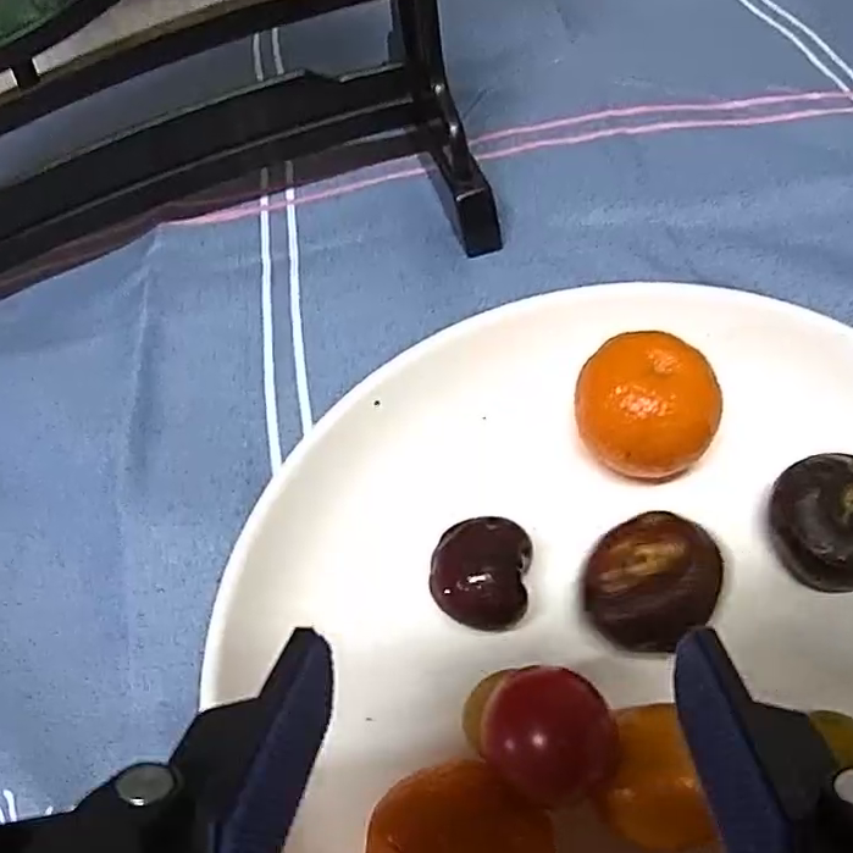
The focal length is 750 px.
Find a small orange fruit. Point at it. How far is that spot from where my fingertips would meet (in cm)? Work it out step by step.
Where the fingertips would meet: at (497, 643), depth ≈ 13.1 cm
Small orange fruit: at (646, 393), depth ≈ 21.4 cm
Ahead = object depth − fingertip depth = 21.4 − 13.1 = 8.3 cm
Right of the fingertips ≈ 4.3 cm
Down from the fingertips ≈ -5.0 cm
Total distance = √(ahead² + right² + down²) = √(8.3² + 4.3² + (-5.0)²) = 10.6 cm
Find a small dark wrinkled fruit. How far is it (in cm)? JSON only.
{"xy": [842, 525], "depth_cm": 20.0}
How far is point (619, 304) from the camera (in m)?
0.25
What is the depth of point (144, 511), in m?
0.24
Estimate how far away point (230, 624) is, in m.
0.19
